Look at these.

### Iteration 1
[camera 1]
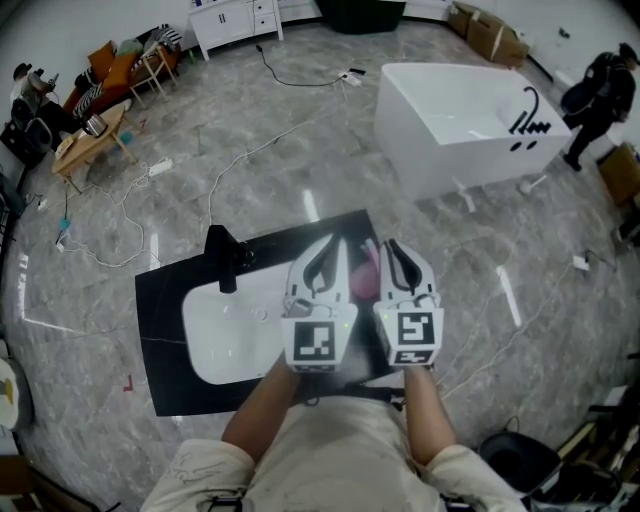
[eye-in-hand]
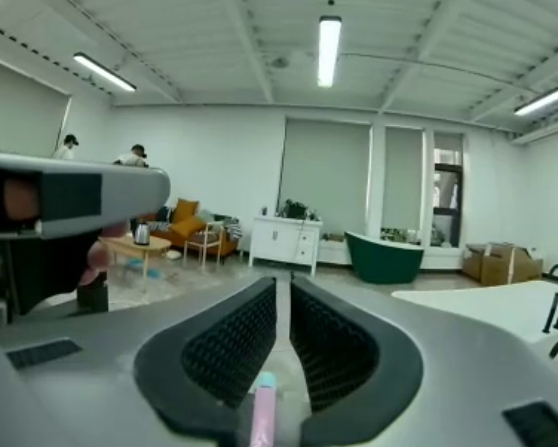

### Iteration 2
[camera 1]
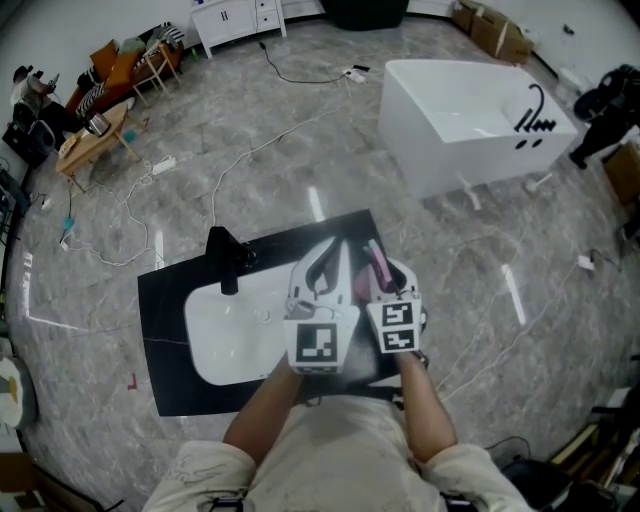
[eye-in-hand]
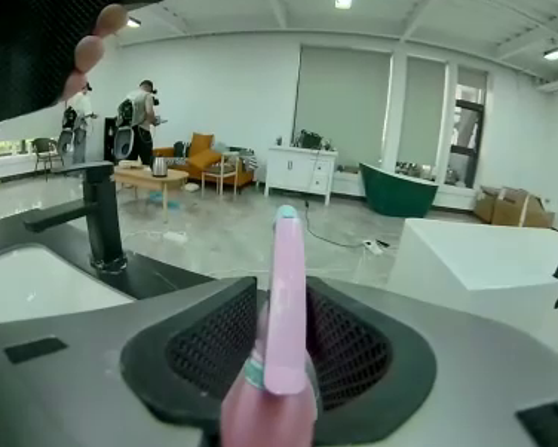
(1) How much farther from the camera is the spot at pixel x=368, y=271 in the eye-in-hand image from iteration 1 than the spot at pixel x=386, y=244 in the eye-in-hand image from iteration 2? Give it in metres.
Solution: 0.74 m
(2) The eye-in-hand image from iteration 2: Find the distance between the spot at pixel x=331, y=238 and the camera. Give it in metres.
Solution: 2.38 m
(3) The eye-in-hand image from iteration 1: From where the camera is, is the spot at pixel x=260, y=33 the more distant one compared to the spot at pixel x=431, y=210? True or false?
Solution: false
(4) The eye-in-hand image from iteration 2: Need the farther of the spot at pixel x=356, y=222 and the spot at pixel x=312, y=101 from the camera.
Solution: the spot at pixel x=312, y=101
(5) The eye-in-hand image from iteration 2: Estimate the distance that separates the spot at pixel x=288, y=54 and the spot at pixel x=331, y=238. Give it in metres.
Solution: 2.97 m
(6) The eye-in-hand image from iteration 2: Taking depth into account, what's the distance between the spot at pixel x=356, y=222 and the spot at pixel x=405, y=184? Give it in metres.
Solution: 0.87 m
